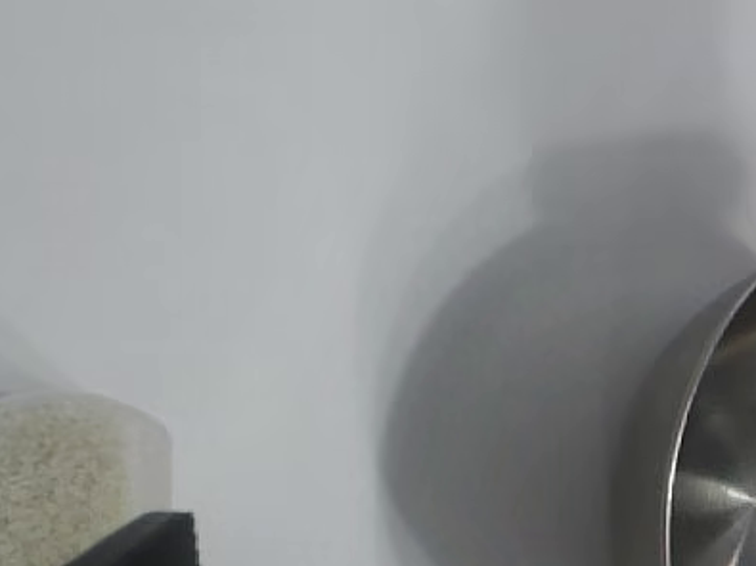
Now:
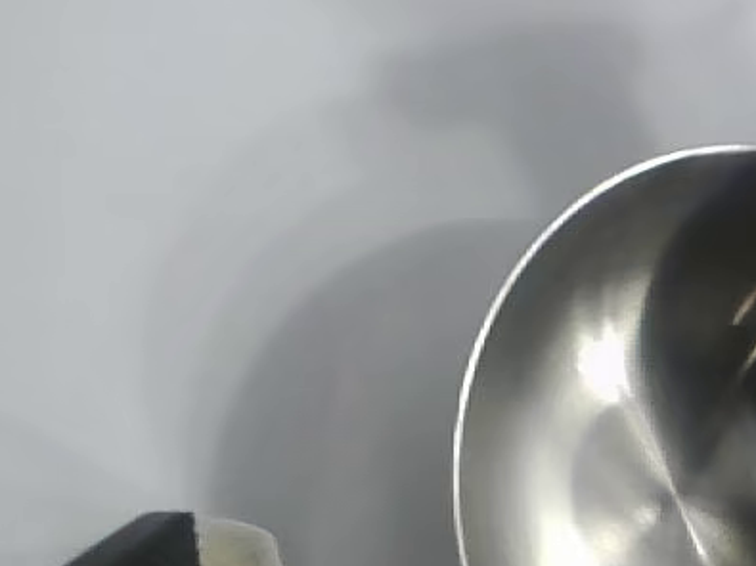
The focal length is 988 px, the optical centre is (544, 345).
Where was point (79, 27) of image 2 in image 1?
out of view
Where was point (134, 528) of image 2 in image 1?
on the gripper
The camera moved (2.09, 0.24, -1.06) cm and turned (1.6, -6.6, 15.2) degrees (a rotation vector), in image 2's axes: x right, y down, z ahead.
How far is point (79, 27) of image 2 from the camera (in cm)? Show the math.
Same point in image 1: out of view, so can't triangulate
Depth by eye ≈ 34.8 cm
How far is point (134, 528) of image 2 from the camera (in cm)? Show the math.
Same point in image 1: it moves with the camera, so can't triangulate
Depth by eye ≈ 11.3 cm
